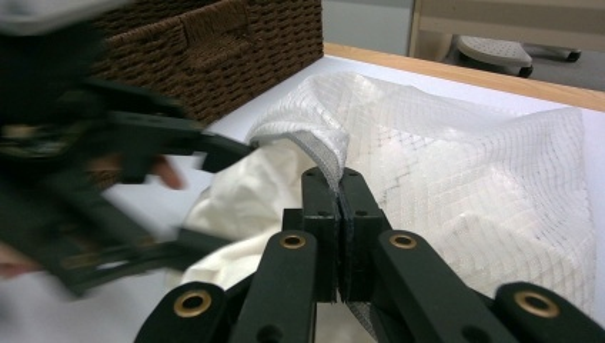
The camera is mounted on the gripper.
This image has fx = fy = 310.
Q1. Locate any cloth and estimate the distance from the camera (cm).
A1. (243, 193), 14 cm

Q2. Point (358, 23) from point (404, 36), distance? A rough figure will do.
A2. 22 cm.

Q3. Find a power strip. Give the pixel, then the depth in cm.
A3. No power strip in this image.

